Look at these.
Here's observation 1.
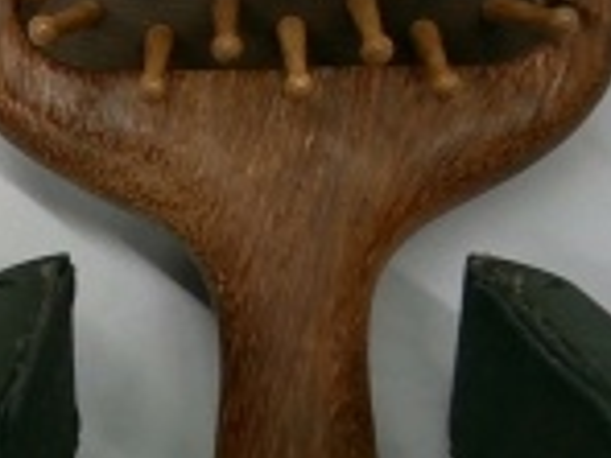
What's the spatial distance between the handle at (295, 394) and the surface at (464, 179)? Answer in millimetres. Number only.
28
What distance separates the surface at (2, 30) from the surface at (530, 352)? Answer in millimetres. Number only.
61
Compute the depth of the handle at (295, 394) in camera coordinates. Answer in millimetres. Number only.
89
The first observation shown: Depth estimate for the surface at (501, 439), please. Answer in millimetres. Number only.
86
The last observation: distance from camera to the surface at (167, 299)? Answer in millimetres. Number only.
117
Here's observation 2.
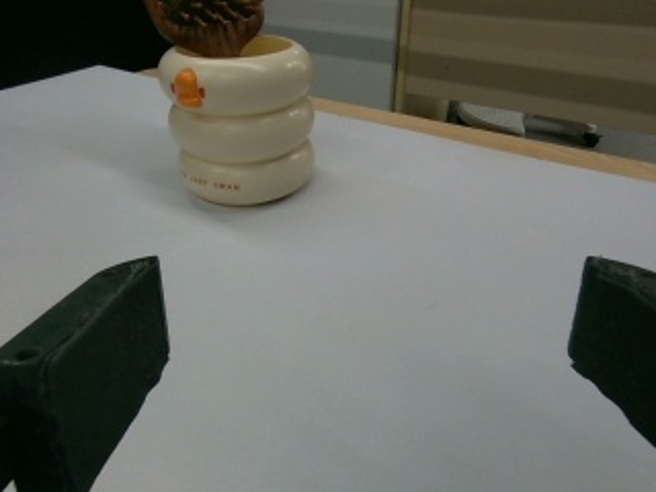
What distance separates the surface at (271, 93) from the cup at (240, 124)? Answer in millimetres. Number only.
27
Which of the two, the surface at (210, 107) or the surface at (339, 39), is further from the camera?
surface at (339, 39)
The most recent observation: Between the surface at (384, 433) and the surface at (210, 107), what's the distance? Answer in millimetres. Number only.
206
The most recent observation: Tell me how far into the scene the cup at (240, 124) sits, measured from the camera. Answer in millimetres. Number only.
280
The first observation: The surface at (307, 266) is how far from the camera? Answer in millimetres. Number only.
89
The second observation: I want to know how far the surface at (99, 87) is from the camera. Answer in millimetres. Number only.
559
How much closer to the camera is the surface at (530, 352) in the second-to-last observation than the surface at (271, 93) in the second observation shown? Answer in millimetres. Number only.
195
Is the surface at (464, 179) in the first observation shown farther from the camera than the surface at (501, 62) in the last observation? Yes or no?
No
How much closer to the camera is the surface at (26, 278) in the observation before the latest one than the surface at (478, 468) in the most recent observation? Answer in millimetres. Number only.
77
